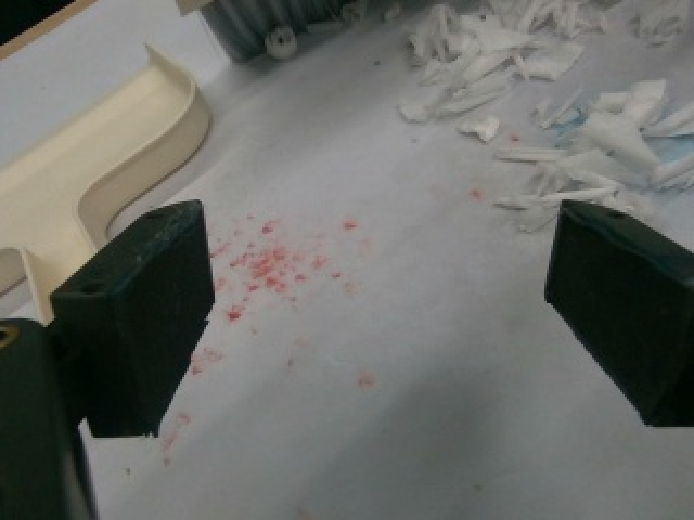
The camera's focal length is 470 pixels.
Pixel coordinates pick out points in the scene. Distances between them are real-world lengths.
Straight-line distance, pixel column 202, row 100 to pixel column 155, row 453: 6.1in.
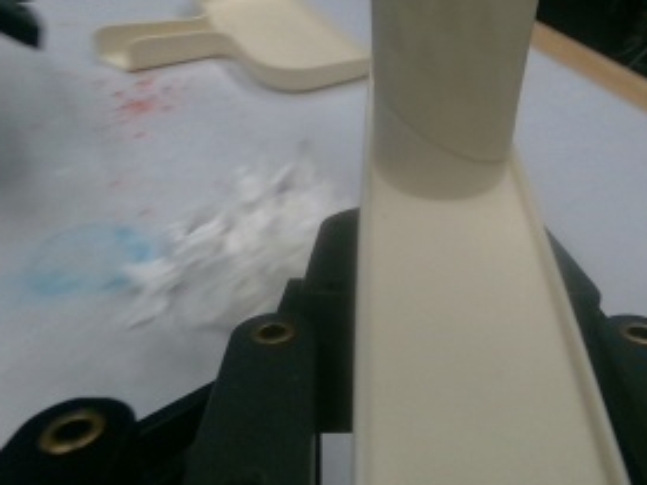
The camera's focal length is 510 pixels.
Straight-line distance, pixel column 135, row 464 to pixel column 601, row 344: 2.5in.
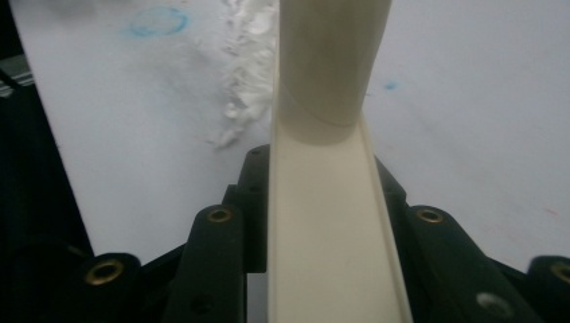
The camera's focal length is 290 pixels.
Straight-line distance, pixel column 98, row 190 to pixel column 213, row 189: 2.7in.
